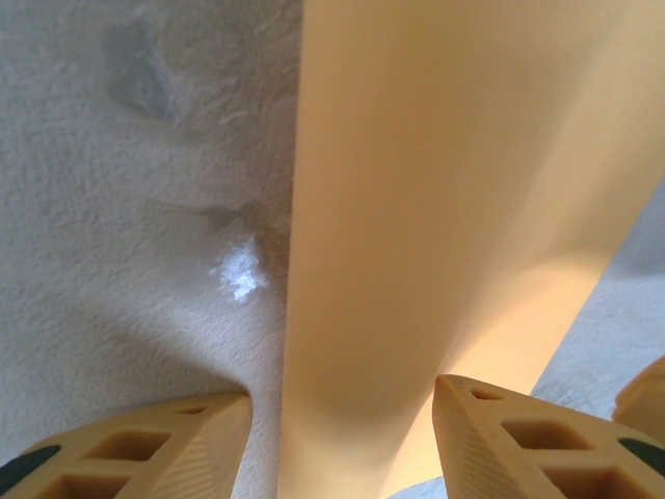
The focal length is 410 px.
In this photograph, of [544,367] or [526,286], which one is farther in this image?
[544,367]

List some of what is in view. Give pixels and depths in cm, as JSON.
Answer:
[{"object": "paper", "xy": [416, 208], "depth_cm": 6.9}]

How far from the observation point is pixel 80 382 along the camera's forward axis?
0.071 metres

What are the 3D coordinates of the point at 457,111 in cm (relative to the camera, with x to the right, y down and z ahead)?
(1.9, -2.0, 6.0)

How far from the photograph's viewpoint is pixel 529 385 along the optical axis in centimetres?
13.0

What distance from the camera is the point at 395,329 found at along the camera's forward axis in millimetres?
87

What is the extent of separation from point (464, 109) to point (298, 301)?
0.139 ft

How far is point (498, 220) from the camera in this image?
78mm

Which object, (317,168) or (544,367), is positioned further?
(544,367)

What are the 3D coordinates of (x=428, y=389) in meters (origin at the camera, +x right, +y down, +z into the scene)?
(0.027, 0.038, 0.109)

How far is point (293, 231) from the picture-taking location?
65 millimetres

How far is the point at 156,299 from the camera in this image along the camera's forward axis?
0.065 m

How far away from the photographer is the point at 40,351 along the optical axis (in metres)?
0.065

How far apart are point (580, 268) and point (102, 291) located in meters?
0.103

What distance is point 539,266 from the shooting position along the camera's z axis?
9.1cm

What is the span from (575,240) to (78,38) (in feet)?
0.316

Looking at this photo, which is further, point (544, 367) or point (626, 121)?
point (544, 367)
